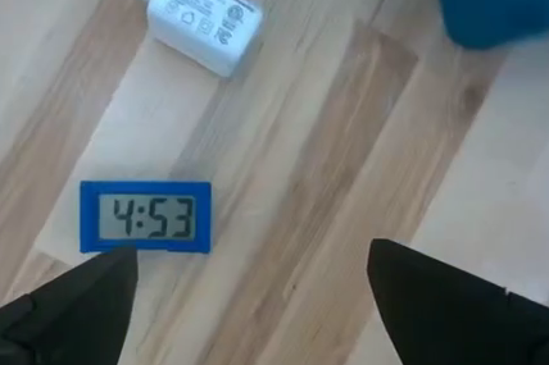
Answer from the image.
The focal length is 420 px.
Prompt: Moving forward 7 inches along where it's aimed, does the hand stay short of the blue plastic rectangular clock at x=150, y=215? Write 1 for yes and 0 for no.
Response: 0

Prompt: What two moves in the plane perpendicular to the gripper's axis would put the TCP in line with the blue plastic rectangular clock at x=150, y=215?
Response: left 4.5 centimetres, down 2.8 centimetres

